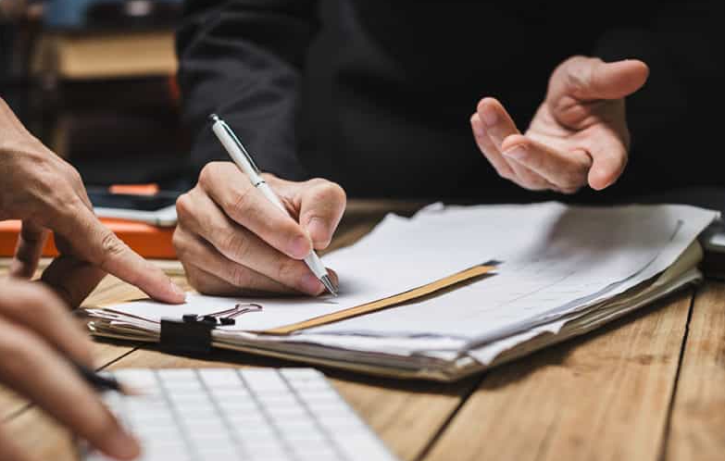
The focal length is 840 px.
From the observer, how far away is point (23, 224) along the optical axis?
2.41ft

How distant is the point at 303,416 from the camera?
45 cm

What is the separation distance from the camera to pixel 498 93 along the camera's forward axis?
52.5 inches

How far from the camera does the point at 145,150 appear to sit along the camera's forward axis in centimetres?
273

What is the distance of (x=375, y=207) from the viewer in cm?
119

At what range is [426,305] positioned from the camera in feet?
2.11

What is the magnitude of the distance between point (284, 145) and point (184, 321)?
41 cm

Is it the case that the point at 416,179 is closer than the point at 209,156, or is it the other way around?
the point at 209,156

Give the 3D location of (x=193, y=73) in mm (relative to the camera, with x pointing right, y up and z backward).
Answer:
(-220, 205, -1099)

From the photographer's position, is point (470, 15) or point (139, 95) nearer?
point (470, 15)

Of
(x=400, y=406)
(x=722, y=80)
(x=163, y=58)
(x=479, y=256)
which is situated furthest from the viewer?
(x=163, y=58)

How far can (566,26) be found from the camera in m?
1.32

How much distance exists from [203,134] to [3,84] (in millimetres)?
1719

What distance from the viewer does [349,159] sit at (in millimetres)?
1419

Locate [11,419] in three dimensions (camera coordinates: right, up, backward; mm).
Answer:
(-198, -107, -473)

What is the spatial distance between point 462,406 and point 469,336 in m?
0.05

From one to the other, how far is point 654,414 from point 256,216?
0.34 m

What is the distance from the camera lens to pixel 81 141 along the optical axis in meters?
2.61

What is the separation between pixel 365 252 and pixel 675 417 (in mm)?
412

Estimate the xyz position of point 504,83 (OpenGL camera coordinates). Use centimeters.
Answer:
(22, 23, -133)

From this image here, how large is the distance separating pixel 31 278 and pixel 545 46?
88 centimetres

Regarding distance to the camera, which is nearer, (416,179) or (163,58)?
(416,179)

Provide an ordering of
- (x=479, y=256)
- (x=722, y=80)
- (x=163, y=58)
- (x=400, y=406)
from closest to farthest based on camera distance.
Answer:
(x=400, y=406) < (x=479, y=256) < (x=722, y=80) < (x=163, y=58)
